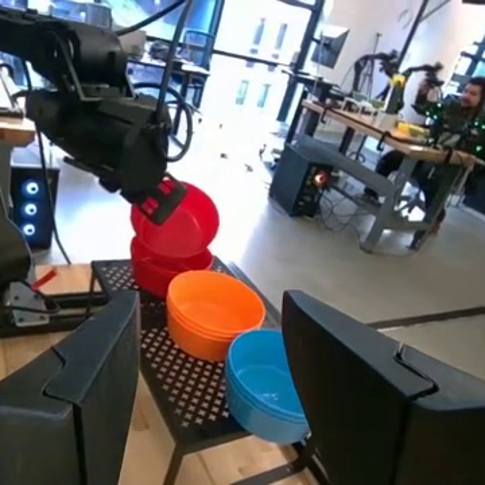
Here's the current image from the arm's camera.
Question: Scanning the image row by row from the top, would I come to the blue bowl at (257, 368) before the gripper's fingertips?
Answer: no

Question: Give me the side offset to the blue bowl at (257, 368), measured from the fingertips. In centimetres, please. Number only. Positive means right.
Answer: 7.8

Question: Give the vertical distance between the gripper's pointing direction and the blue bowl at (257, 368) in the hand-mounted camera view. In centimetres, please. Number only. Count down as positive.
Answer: 25.5

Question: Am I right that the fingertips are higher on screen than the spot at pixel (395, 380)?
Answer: yes

